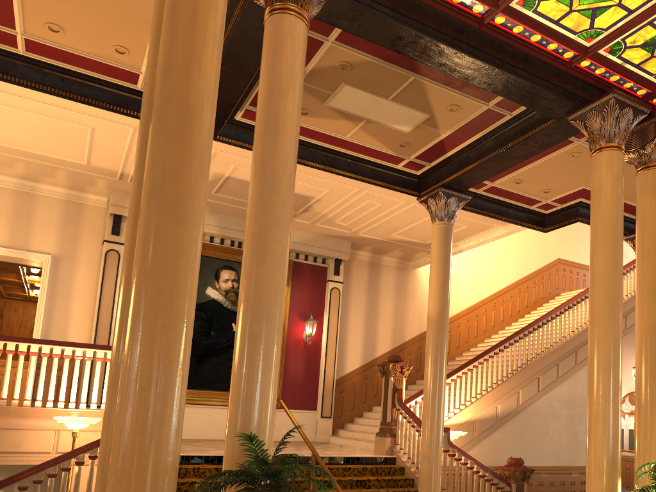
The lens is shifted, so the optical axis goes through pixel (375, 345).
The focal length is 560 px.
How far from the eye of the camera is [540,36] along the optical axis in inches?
226

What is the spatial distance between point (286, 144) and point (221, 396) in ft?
27.7

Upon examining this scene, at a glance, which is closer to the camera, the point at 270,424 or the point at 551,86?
the point at 270,424

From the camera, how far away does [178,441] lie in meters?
3.02

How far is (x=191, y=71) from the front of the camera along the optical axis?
10.3 ft

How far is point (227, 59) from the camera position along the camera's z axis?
593cm

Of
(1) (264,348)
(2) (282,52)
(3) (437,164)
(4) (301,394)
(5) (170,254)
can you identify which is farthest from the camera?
(4) (301,394)

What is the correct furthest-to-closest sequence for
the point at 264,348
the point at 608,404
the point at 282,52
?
the point at 608,404
the point at 282,52
the point at 264,348

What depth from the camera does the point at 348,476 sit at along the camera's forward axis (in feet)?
28.7

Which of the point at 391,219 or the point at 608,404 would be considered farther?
the point at 391,219

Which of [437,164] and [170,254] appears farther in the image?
[437,164]

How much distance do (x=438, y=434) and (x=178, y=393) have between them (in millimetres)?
6143

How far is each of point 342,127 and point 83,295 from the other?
6.49 meters

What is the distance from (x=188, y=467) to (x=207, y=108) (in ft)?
18.2

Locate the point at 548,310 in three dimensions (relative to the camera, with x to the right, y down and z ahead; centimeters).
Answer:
(517, -102, 1638)

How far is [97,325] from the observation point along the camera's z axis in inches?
425

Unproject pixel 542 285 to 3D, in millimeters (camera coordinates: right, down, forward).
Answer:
(5261, -1856, 17278)

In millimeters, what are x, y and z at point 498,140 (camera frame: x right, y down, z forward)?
(1713, -2841, 7733)

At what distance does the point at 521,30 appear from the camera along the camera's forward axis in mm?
5679

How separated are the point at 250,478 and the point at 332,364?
9.88 metres

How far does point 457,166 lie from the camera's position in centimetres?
852

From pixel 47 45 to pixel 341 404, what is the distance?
9.24 metres

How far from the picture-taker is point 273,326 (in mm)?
4141
